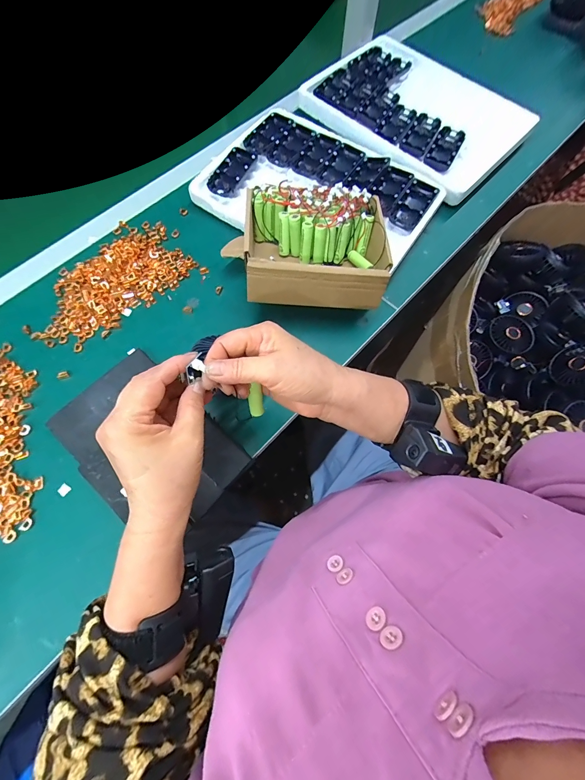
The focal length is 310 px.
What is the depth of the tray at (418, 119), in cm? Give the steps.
Edge pixels: (335, 63), (496, 168)
Real size ≈ 33.1 cm
Size in the image = √((496 - 335)² + (168 - 63)²) = 192 px
Distance from the camera = focal length × real size / size in the image = 310 × 33.1 / 192 = 53.4 cm
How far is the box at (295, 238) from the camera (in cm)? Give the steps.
Edge pixels: (220, 253), (390, 253)
Real size ≈ 21.8 cm
Size in the image = 390 - 220 = 170 px
Distance from the camera = focal length × real size / size in the image = 310 × 21.8 / 170 = 39.8 cm
